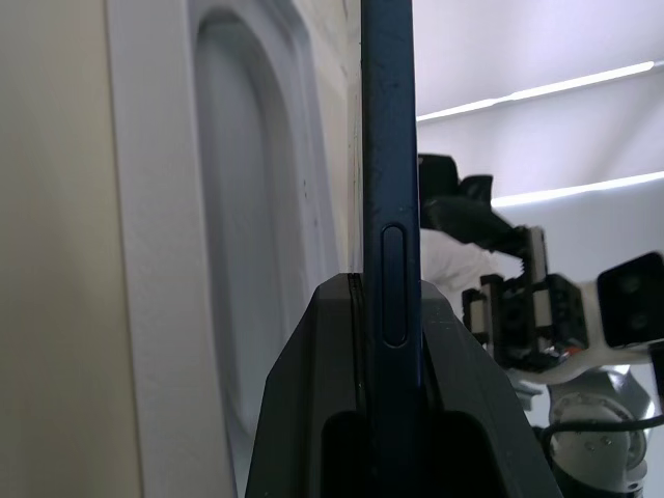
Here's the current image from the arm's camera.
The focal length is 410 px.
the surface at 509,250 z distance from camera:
0.23 m
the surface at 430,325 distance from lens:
0.07 m
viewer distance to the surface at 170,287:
0.10 m
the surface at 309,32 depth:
0.25 m
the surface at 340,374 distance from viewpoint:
0.06 m
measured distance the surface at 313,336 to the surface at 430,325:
0.02 m
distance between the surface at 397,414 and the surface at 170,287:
0.06 m
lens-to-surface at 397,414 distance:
0.06 m
